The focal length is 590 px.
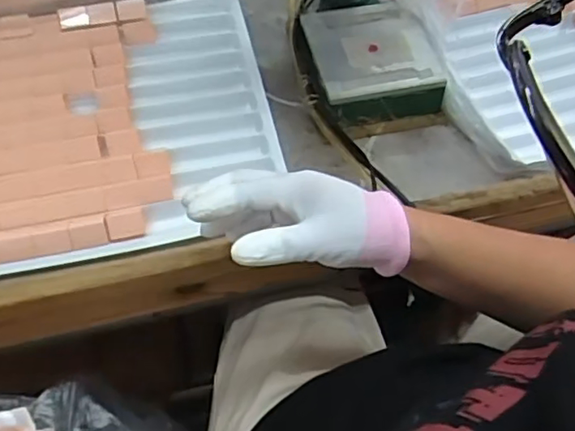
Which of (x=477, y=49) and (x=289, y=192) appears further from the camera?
(x=477, y=49)

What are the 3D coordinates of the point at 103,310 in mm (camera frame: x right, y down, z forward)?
(-161, 83, 519)

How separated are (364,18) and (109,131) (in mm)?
287

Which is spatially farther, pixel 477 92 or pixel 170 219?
pixel 477 92

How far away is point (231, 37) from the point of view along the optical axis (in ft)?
2.118

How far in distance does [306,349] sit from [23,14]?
0.457 metres

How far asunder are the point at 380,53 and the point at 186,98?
0.666 ft

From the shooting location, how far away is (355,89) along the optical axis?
57.2 centimetres

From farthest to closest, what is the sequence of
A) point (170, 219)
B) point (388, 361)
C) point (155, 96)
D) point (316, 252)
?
point (155, 96), point (170, 219), point (388, 361), point (316, 252)

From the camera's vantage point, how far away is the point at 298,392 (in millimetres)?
491

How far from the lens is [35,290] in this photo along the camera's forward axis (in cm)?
47.9

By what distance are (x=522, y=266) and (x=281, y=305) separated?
255 millimetres

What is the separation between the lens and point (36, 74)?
59.4 cm

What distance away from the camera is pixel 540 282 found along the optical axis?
0.419 metres

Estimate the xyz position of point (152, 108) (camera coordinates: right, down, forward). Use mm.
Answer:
(-135, -108, 596)

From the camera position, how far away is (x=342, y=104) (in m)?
0.575

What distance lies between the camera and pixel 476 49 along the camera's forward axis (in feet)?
2.127

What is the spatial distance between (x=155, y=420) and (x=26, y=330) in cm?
24.8

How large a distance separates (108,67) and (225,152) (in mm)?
157

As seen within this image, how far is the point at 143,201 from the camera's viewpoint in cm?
53.7

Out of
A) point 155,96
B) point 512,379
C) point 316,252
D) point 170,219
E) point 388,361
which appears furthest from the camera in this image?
point 155,96

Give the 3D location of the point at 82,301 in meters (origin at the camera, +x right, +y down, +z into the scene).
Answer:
(-0.172, 0.072, 0.499)
